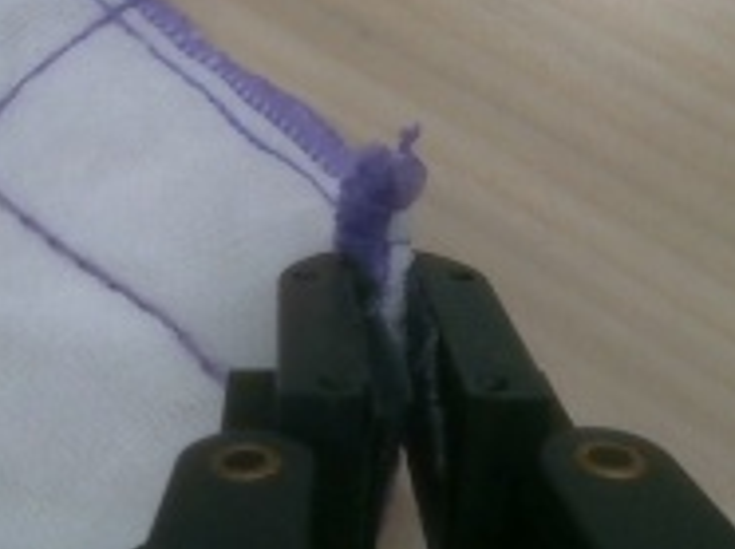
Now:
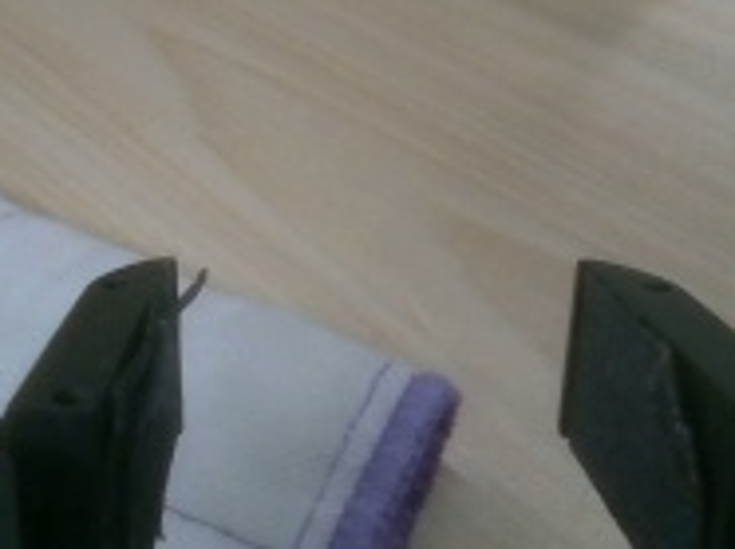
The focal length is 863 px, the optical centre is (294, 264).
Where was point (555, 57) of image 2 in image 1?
[152, 0]
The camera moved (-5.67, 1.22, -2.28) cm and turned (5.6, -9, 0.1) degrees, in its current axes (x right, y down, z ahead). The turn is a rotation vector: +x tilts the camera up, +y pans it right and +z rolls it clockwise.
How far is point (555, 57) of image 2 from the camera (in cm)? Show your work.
Same point in image 1: (152, 0)
Lens distortion: small
Corrected for the turn = (152, 0) rotated by (-5.6, 9, -0.1) degrees = (290, 93)
Shift in x = 290 - 555 = -265 px
Pixels from centre = 290 - 294 = -4 px
Depth = (focal length * move right - pixels from centre * move ahead) / shift = (863 * (-5.67) - (-4) * (-2.28)) / (-265) = (-4893.21 - 9.12) / (-265) = -4902.33 / (-265) = 18.5 cm
